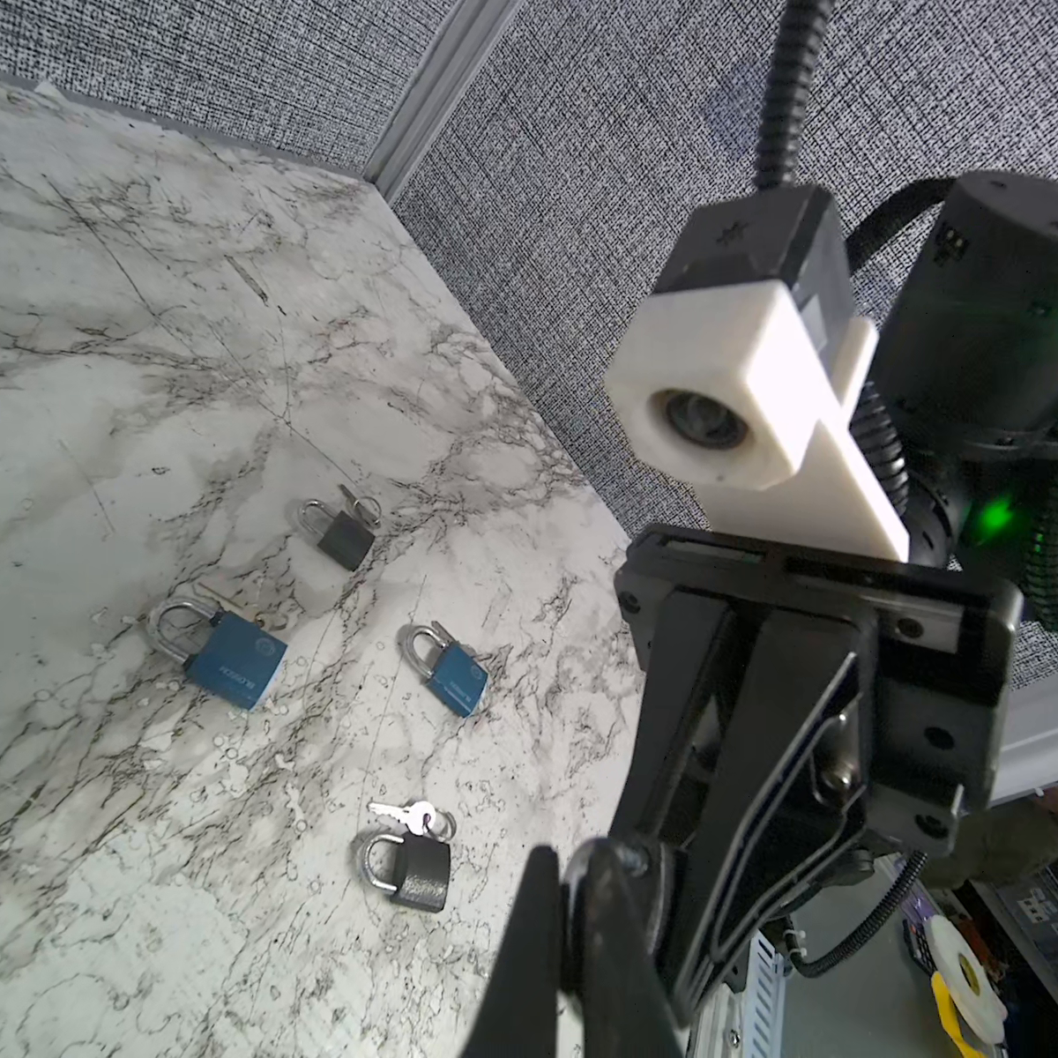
[request] Can you tell me if the small dark padlock near (420, 857) is right or left of the small blue padlock near (237, 663) in this shot?
[reply] right
[request] Assuming the small dark padlock near (420, 857) stays put, should the small blue padlock near (237, 663) be carried down or up in the picture to reach it?
[reply] down
